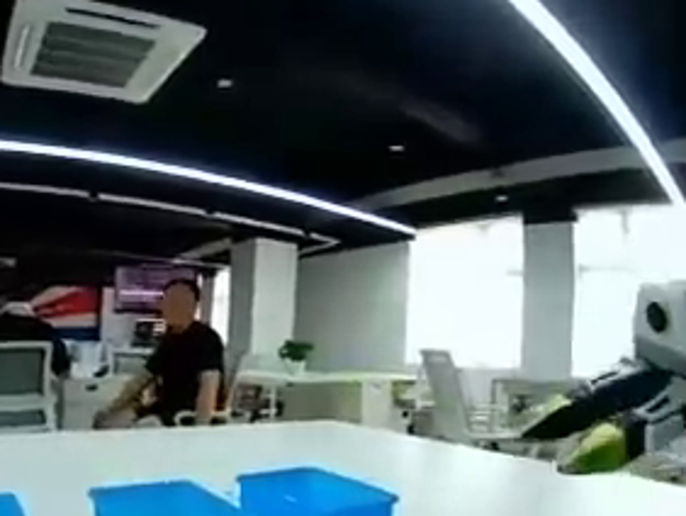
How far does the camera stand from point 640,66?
8.398ft

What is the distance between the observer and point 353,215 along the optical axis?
509.6cm

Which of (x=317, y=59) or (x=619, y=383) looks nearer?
(x=619, y=383)

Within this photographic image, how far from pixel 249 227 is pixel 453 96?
2934mm

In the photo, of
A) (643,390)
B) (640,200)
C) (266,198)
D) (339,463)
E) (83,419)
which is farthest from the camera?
(266,198)

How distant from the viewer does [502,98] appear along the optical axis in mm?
3177

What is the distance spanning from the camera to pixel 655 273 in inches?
165.23

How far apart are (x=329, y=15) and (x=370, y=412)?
327.4 centimetres

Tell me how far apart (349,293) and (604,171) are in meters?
2.889

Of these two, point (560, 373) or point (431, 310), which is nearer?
point (560, 373)

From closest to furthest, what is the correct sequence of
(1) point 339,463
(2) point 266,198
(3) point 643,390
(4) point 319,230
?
(3) point 643,390 < (1) point 339,463 < (2) point 266,198 < (4) point 319,230

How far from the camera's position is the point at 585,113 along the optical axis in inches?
126.98

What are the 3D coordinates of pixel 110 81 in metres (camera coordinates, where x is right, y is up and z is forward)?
(-1.237, 1.061, 2.573)

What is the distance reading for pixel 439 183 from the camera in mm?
4661

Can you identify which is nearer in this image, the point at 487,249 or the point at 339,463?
the point at 339,463

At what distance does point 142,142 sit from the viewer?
3693 mm

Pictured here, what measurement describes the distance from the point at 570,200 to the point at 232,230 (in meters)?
3.545

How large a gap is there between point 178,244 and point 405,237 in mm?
2383

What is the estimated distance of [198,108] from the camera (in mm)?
3292

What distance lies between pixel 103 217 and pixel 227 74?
275.9cm

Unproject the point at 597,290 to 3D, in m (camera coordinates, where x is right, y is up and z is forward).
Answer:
(2.478, -0.190, 4.590)

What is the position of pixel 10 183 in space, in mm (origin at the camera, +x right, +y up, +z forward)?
(-3091, 894, 4171)

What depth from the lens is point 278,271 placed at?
5387 mm
